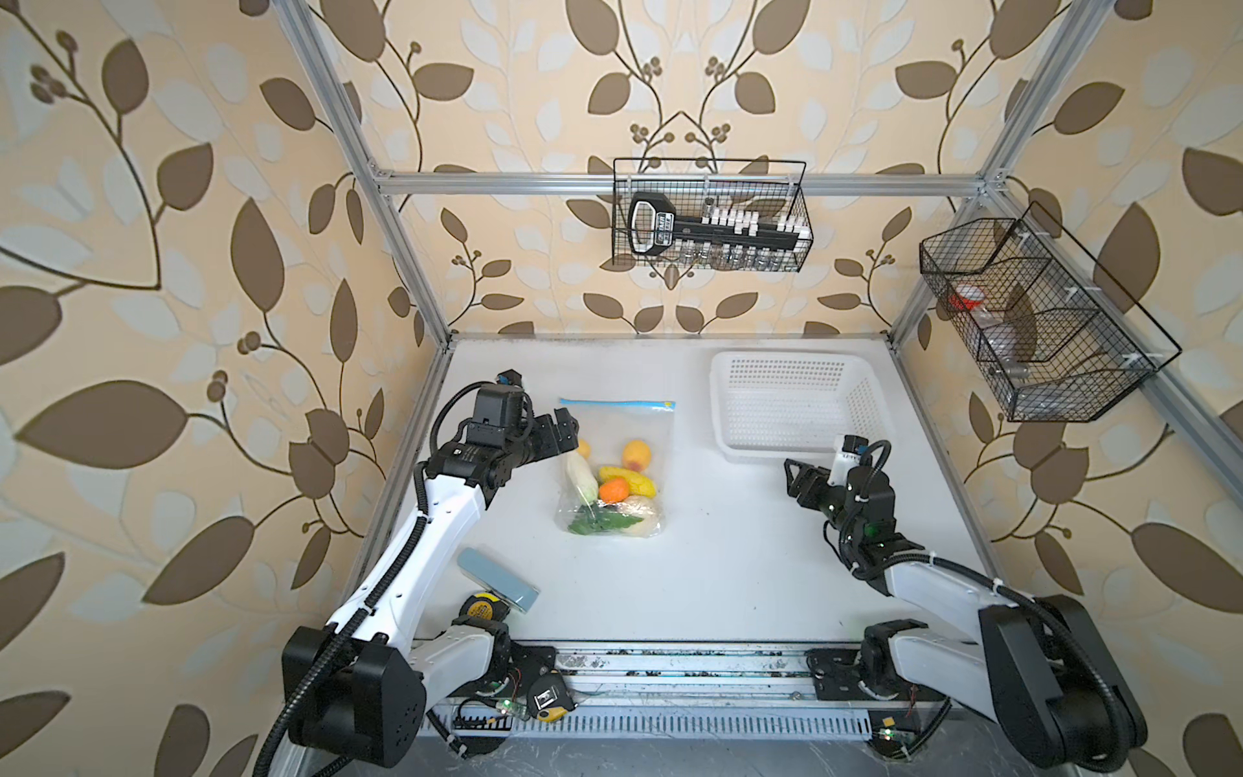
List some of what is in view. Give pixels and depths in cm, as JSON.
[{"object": "black socket tool set", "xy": [656, 226], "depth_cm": 85.6}, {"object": "red capped item in basket", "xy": [971, 296], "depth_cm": 82.0}, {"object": "grey blue flat plate", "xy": [492, 575], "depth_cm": 85.4}]
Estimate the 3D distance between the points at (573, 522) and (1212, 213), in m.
0.986
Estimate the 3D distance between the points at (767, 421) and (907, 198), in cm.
53.8
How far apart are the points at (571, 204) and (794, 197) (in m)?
0.448
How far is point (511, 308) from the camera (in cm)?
120.2
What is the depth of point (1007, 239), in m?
0.855
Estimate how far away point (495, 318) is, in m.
1.226
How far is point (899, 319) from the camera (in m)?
1.212
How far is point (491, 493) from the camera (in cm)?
57.4
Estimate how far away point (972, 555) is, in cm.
88.4
